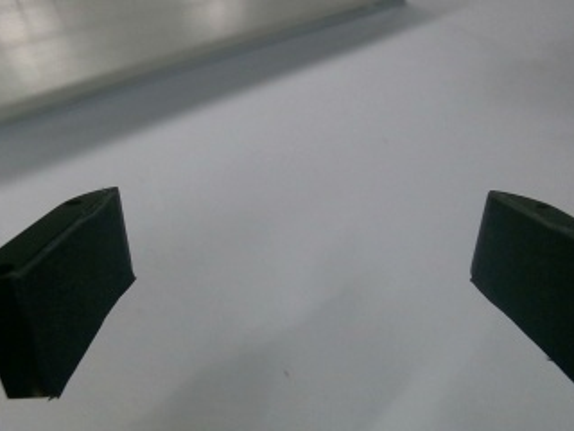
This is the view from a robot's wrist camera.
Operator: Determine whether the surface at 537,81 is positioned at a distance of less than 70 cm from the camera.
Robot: Yes.
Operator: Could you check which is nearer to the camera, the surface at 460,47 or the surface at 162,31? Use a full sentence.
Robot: Of the surface at 460,47 and the surface at 162,31, the one in front from the camera's view is the surface at 162,31.
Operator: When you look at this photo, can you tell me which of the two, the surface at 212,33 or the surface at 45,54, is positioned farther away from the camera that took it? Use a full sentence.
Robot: Of the surface at 212,33 and the surface at 45,54, the one with the larger depth is the surface at 212,33.
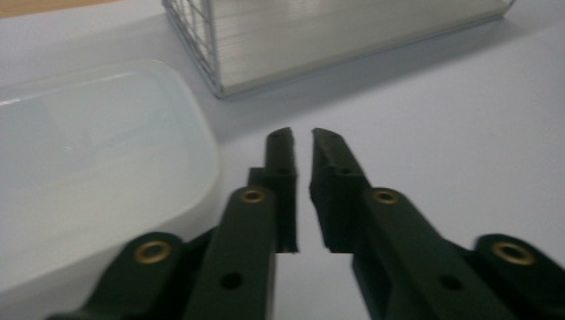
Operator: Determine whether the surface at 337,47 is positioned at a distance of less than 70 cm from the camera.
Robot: Yes.
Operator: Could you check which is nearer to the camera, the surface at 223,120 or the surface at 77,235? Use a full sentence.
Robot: Of the surface at 223,120 and the surface at 77,235, the one in front from the camera's view is the surface at 77,235.
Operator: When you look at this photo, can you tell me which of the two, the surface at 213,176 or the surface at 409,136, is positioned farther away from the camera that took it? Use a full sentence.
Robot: Of the surface at 213,176 and the surface at 409,136, the one with the larger depth is the surface at 409,136.
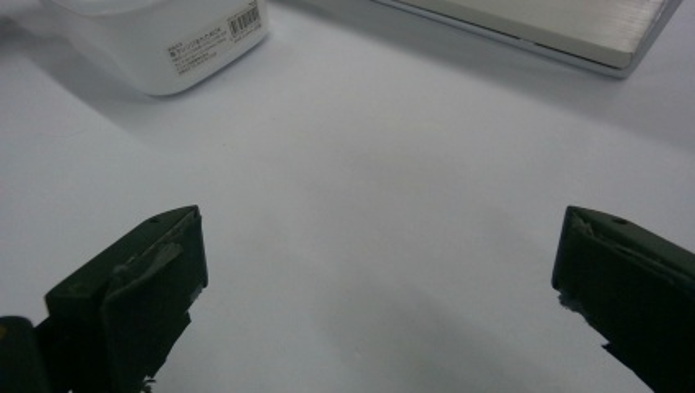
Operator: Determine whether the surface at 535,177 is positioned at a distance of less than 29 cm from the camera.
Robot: Yes.
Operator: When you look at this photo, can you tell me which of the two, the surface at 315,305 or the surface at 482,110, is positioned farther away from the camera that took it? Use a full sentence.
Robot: Of the surface at 315,305 and the surface at 482,110, the one with the larger depth is the surface at 482,110.
